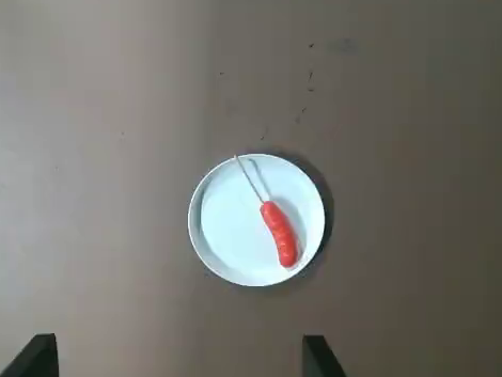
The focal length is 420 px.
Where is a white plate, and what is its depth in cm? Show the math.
Pixel: (231, 237)
Edges: (188, 220), (324, 220)
Apparent span = 324 − 188 = 136 px
Real span ≈ 18.3 cm
Depth = focal length × real span / apparent span = 420 × 18.3 / 136 = 56.5 cm
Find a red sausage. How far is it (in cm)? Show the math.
Pixel: (273, 216)
Edges: (269, 201), (293, 264)
Apparent span = √((293 − 269)² + (264 − 201)²) = 67 px
Real span ≈ 9.2 cm
Depth = focal length × real span / apparent span = 420 × 9.2 / 67 = 57.7 cm
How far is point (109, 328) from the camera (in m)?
0.620
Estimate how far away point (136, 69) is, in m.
0.555
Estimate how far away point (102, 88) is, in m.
0.563
